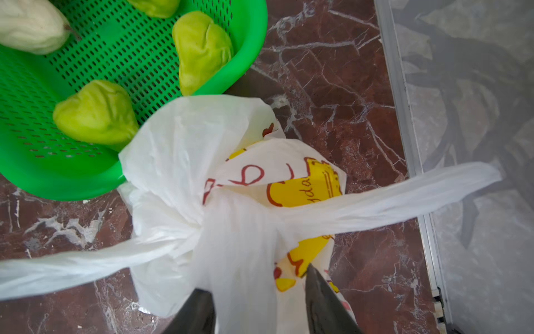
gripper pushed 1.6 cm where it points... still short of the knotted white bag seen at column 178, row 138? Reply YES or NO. YES.
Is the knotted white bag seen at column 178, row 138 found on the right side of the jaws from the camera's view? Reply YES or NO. NO.
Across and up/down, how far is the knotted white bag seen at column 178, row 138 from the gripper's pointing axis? Left: 4.5 cm, then up: 5.6 cm.
